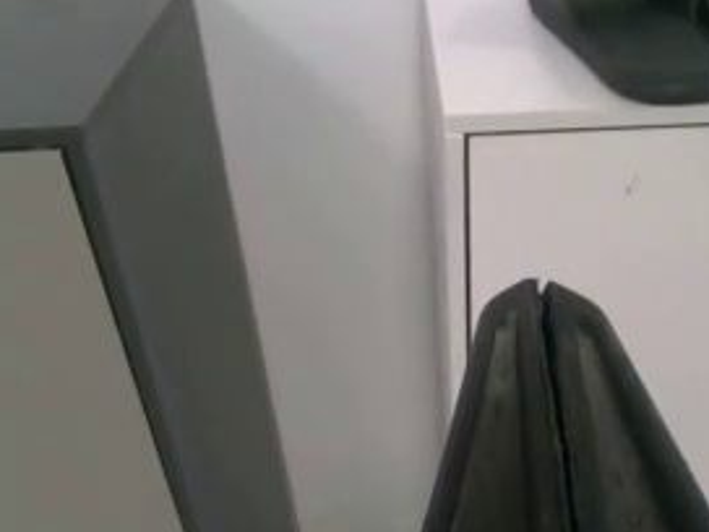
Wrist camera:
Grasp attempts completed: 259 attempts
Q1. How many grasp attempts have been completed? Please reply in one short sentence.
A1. A total of 259 attempts have been completed.

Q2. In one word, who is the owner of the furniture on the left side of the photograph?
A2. Unknown

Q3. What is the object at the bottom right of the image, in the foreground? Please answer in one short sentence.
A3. It is a dark gripper with its two fingers closed together.

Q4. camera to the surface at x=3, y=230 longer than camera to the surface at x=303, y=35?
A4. No.

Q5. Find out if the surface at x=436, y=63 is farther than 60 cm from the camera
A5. No.

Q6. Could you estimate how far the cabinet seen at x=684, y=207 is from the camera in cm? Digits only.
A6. 39.6

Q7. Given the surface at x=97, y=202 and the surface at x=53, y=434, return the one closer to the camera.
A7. surface at x=97, y=202

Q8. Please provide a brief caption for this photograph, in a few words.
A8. Closed gripper near two cabinets

